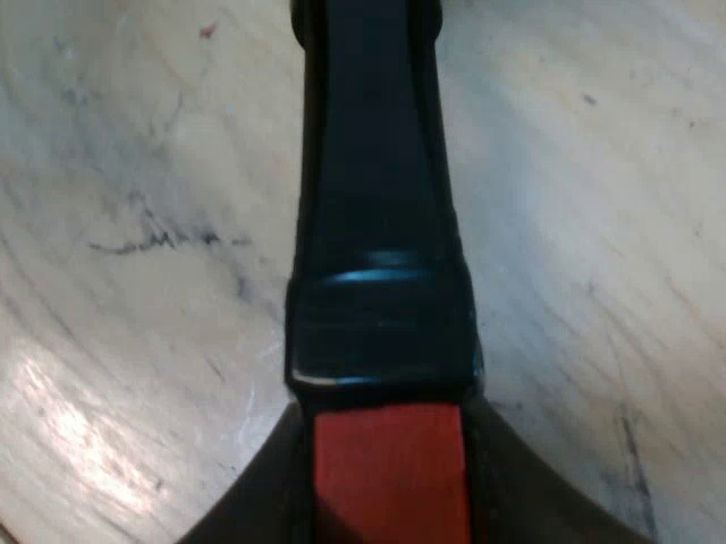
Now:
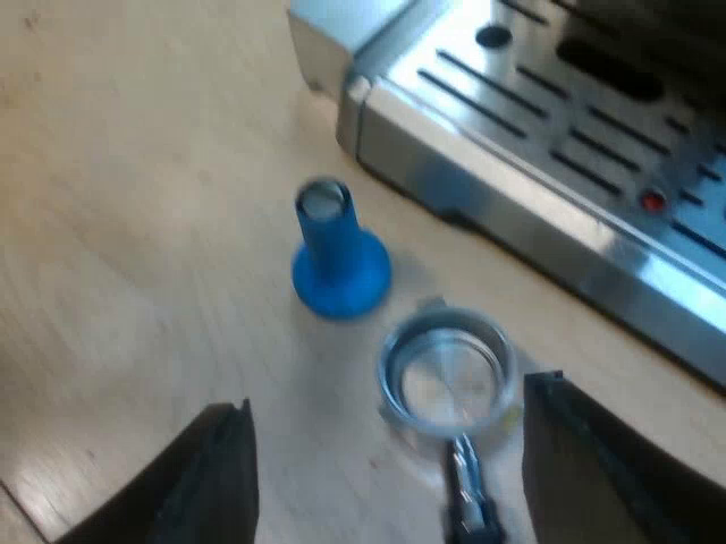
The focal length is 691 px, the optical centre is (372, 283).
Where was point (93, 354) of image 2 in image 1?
out of view
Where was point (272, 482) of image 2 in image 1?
[39, 66]
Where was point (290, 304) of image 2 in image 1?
out of view
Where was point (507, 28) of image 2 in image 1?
out of view
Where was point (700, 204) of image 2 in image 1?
out of view
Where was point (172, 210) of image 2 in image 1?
out of view
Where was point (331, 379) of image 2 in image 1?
out of view
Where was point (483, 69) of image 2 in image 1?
out of view
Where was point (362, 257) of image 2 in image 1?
out of view
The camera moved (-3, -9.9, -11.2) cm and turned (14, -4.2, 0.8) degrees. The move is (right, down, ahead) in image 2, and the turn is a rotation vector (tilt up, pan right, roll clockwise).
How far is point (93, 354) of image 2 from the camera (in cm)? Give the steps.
Match in image 1: out of view, so can't triangulate
Estimated depth ≈ 35.1 cm
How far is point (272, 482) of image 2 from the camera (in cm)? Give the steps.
Match in image 1: (39, 66)
Lens distortion: small
Corrected for the turn = (39, 66) rotated by (-14, 4.2, -0.8) degrees = (110, 249)
Disparity in y = 249 - 482 = -233 px
Pixels from centre = 249 - 283 = -34 px
Depth = (focal length · move down - pixels from centre · move ahead) / disparity = (691 · (-9.9) - (-34) · (-11.2)) / (-233) = (-6840.9 - 380.8) / (-233) = -7221.7 / (-233) = 31.0 cm
